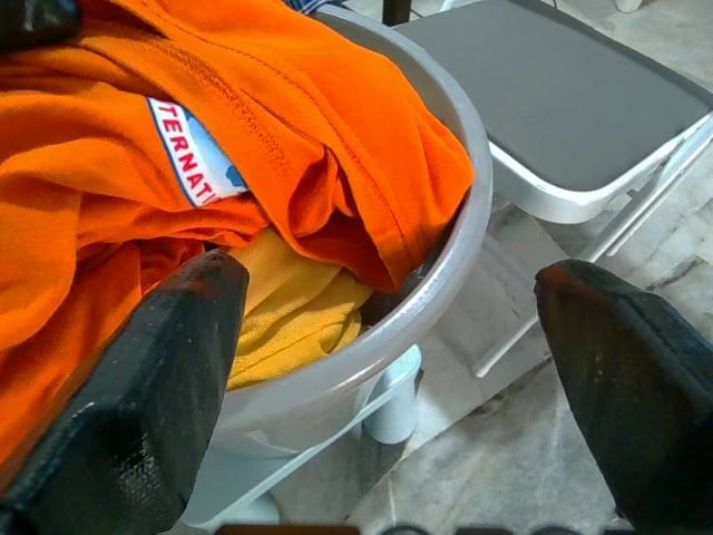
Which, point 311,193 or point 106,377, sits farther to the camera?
point 311,193

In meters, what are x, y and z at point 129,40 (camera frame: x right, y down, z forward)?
(-0.082, -0.081, 0.163)

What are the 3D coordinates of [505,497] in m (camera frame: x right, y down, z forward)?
(0.239, 0.373, 0.721)

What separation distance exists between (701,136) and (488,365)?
0.461 m

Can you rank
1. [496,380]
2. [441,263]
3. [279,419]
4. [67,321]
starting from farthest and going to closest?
[496,380]
[441,263]
[279,419]
[67,321]

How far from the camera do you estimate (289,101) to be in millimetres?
177

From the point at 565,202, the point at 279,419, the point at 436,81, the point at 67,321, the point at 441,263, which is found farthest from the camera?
the point at 565,202

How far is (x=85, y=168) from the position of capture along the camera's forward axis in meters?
0.129

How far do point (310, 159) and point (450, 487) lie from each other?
27.36 inches

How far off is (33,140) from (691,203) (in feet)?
4.229

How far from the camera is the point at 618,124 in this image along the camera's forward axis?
55.9cm

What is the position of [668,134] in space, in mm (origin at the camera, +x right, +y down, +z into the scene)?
(389, -161, 559)

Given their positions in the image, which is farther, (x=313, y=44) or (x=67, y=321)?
(x=313, y=44)

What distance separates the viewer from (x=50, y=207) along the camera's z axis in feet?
0.418

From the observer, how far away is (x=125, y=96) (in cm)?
15.0

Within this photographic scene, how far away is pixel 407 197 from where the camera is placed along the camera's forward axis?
0.712 ft

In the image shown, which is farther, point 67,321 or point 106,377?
point 67,321

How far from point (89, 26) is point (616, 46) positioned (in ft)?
2.486

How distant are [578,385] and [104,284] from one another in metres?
0.145

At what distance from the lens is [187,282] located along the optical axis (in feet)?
0.267

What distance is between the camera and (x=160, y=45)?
0.163 m

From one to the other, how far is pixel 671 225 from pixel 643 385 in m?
1.179

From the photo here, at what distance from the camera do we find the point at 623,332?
0.236 ft
